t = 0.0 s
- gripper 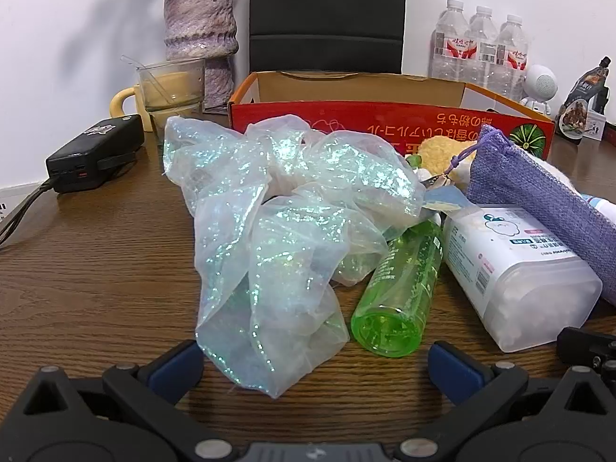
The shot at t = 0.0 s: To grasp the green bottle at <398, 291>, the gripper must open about 3.0 cm.
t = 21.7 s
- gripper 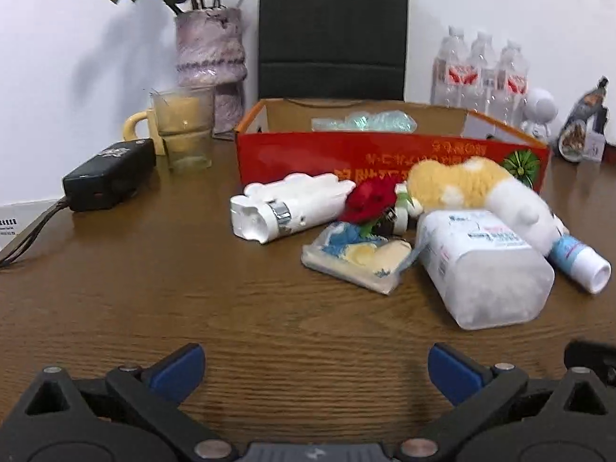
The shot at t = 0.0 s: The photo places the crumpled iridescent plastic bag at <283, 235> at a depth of 13.4 cm.
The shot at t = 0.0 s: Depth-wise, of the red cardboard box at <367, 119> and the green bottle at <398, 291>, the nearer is the green bottle.
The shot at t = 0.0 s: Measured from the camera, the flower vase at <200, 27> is 46.1 cm away.
